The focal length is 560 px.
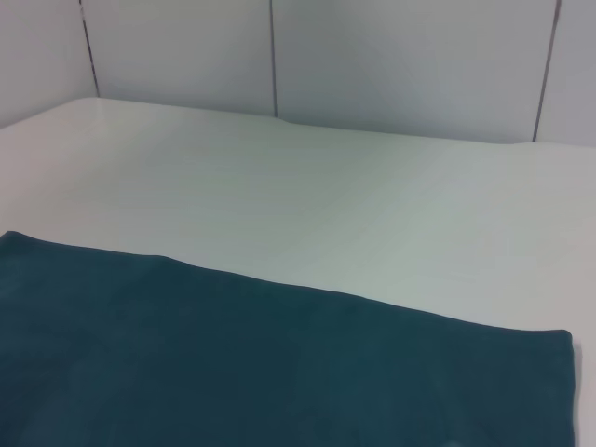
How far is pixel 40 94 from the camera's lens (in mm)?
974

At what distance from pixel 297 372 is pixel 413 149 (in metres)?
0.46

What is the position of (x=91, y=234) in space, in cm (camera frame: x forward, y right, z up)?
(59.4, -22.1, -0.9)

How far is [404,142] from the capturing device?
80.9cm

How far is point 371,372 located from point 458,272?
15.8 centimetres

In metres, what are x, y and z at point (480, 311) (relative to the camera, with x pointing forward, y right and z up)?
(0.460, 0.143, -0.070)

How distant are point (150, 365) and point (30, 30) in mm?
742

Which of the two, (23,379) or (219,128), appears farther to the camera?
(219,128)

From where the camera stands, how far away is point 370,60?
0.82 m

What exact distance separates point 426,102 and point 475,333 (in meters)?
0.46

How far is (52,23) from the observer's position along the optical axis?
96.3cm

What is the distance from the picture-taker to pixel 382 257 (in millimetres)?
537

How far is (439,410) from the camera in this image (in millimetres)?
368

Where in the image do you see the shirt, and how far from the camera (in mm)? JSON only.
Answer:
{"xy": [262, 373], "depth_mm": 402}

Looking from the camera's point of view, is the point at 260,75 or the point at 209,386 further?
the point at 260,75

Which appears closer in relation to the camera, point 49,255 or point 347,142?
point 49,255

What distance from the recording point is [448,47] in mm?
770

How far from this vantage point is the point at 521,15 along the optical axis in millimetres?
719
